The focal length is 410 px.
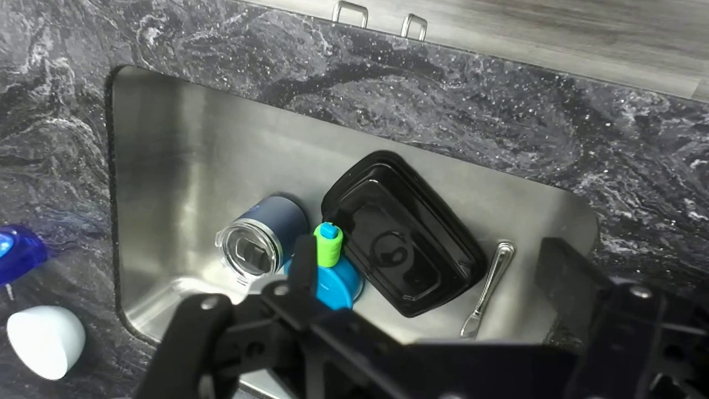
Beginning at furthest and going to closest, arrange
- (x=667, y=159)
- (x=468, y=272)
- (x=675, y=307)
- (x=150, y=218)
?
1. (x=150, y=218)
2. (x=468, y=272)
3. (x=667, y=159)
4. (x=675, y=307)

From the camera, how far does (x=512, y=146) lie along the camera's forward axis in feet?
1.073

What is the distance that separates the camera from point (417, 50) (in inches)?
12.89

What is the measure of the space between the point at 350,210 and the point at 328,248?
0.054m

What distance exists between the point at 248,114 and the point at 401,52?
298mm

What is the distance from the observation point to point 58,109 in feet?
1.641

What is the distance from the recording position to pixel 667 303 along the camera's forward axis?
116 millimetres

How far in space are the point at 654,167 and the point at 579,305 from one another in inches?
9.04

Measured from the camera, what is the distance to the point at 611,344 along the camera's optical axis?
0.086m

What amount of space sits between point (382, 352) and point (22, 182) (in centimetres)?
68.7

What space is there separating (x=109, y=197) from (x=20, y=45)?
199 millimetres

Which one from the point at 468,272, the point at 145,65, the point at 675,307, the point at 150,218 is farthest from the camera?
the point at 150,218

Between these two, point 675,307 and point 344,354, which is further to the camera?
point 675,307

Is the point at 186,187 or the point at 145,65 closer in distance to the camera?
the point at 145,65

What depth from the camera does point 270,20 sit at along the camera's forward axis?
0.360 m

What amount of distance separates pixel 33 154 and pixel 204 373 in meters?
0.620

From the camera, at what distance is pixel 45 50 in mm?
467

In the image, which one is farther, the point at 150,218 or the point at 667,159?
the point at 150,218

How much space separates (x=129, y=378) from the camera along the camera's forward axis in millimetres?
669

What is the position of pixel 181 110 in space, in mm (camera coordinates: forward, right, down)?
(587, -248, -132)

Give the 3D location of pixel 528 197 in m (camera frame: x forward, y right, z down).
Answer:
(0.456, 0.196, -0.005)

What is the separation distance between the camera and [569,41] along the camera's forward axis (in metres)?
0.382

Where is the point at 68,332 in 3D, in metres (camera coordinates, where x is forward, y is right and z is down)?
(0.613, -0.430, 0.198)
